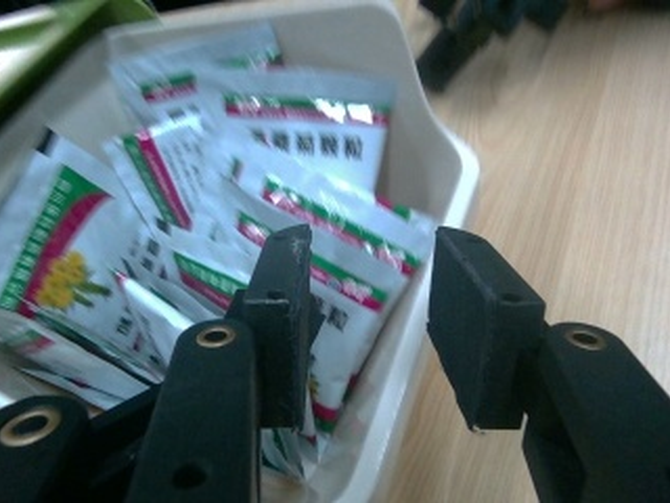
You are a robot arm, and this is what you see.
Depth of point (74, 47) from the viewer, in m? 0.177 m
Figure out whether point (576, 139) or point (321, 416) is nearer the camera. Point (321, 416)
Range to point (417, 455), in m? 0.164 m
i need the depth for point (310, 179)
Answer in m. 0.154 m
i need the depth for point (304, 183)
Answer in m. 0.154 m
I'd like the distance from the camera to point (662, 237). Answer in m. 0.179 m
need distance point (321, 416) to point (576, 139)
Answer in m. 0.178 m
